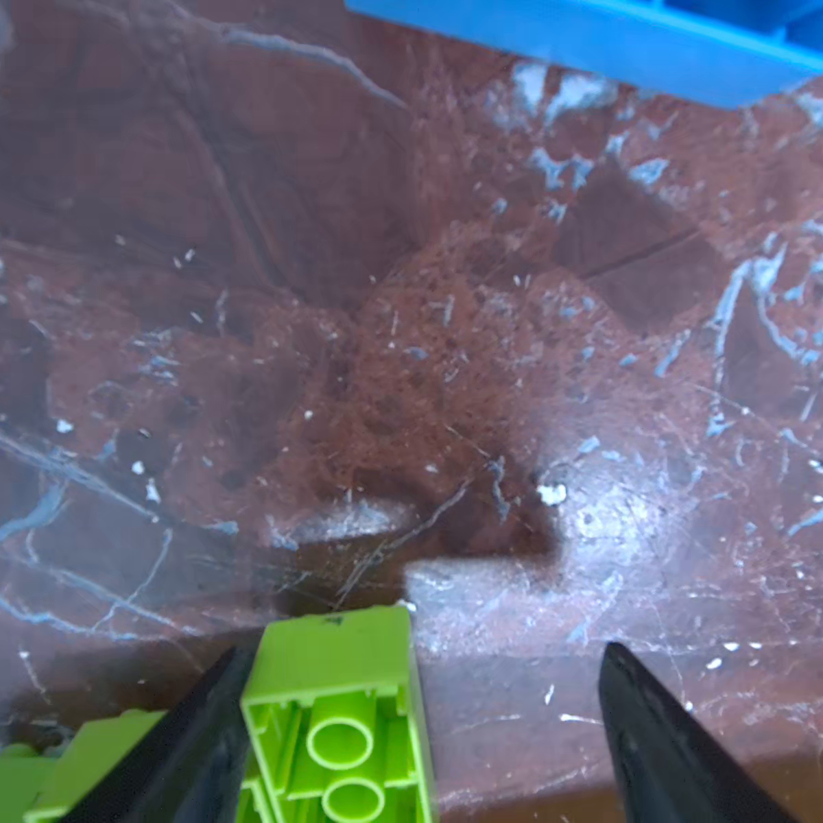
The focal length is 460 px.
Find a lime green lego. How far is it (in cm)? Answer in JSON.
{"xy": [329, 701], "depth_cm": 9.0}
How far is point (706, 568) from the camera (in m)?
0.11
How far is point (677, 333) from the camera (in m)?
0.09
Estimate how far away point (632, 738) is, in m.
0.08
